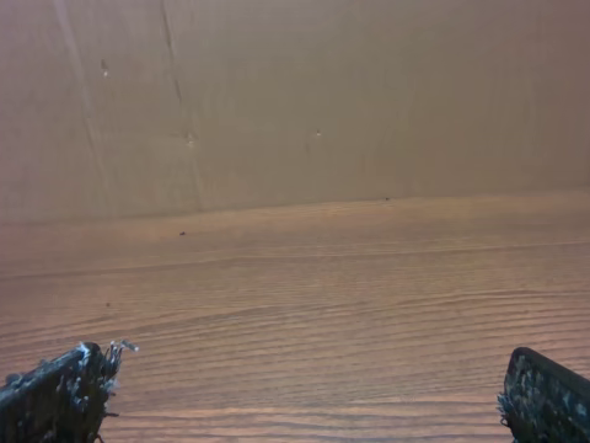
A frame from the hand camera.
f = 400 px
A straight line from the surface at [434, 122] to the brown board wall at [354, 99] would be 12.5cm long.
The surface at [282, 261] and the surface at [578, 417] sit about 42.8cm from each other.
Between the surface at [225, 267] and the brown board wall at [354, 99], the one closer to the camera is the surface at [225, 267].
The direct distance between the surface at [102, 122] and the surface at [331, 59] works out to 34.8cm.
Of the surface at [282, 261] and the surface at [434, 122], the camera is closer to the surface at [282, 261].
